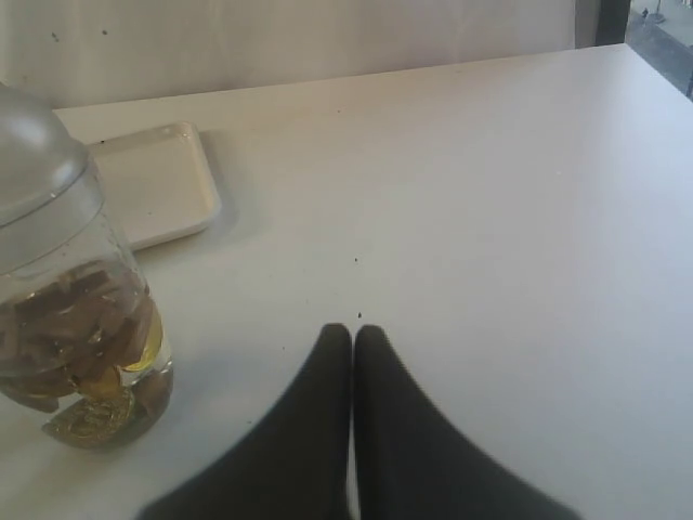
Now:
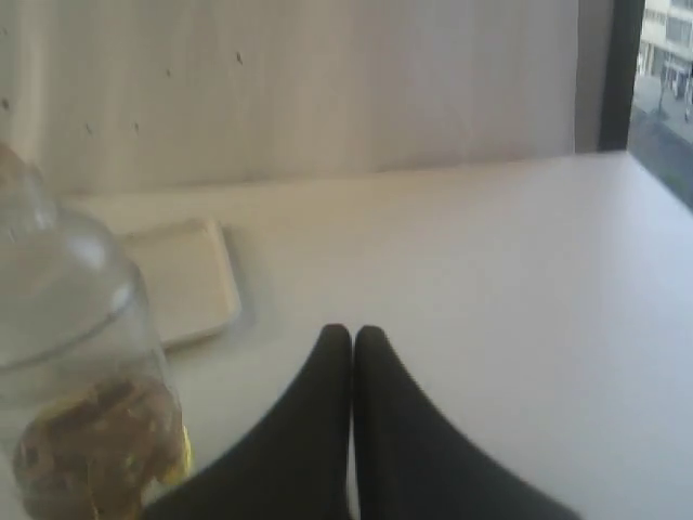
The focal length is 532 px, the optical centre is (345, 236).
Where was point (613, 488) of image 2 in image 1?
[591, 350]
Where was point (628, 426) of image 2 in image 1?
[609, 292]
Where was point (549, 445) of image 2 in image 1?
[529, 314]
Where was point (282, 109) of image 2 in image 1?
out of view
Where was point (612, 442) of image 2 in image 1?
[592, 308]
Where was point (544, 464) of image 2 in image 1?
[523, 331]
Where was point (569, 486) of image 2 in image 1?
[547, 351]
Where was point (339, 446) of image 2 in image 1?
on the gripper
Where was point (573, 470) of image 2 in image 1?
[552, 336]
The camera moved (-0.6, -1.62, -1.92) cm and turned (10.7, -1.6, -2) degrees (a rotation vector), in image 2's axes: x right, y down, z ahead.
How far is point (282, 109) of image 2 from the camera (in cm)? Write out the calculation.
Match in image 1: out of view, so can't triangulate
Depth ≈ 67.7 cm
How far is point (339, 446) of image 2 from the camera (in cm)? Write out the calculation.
Match in image 1: it moves with the camera, so can't triangulate
Depth ≈ 7.5 cm
